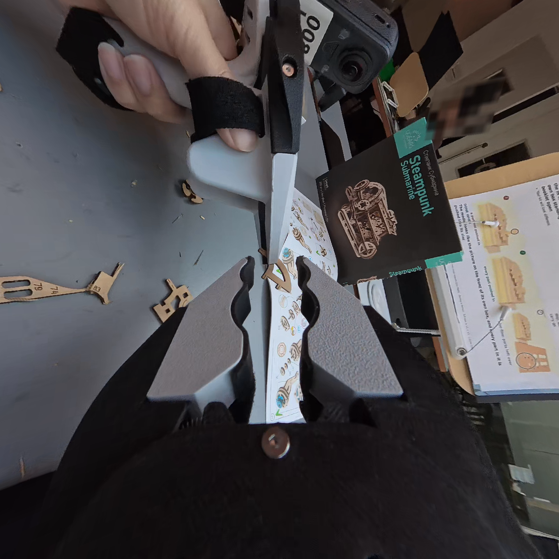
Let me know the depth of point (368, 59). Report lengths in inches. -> Close to 6 in.
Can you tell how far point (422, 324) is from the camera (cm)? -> Point (422, 324) sits about 117 cm away.
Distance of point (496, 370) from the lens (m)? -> Estimated at 0.34 m.
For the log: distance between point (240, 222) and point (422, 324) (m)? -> ~1.22 m
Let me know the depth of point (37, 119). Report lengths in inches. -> Somewhere near 5 in.
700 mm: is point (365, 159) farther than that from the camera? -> No.
